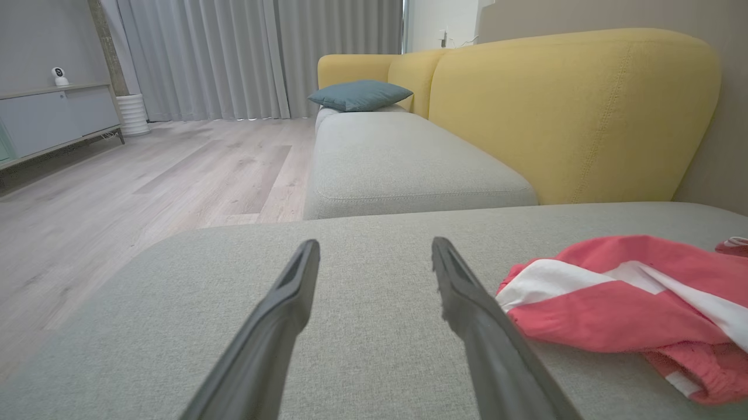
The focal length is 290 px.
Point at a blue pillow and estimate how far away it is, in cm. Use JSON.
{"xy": [364, 95], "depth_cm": 161.5}
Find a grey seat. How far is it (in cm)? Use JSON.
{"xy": [120, 366], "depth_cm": 22.9}
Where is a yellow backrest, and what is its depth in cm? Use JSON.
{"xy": [585, 105], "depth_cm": 58.9}
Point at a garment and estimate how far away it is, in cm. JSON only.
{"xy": [632, 293], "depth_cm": 20.8}
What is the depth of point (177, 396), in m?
0.206
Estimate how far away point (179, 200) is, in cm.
139.2
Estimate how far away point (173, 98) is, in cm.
328.0
